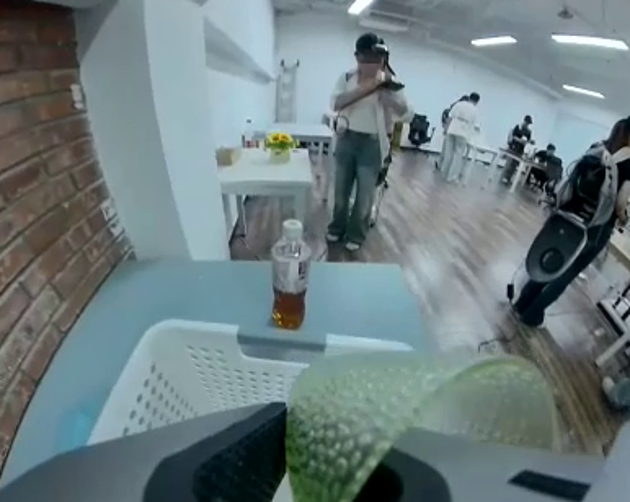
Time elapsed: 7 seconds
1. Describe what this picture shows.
A gripper holds a translucent green object over a white basket on a table, in a bright room where several people are standing or working.
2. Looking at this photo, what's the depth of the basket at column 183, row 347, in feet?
0.7
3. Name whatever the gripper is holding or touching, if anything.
A translucent green textured object
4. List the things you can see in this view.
There is a plastic bottle, a white basket, a translucent green textured object, tables, yellow flowers, chairs, a brick wall and several people.
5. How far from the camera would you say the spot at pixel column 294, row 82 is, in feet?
15.6
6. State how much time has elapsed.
7 seconds
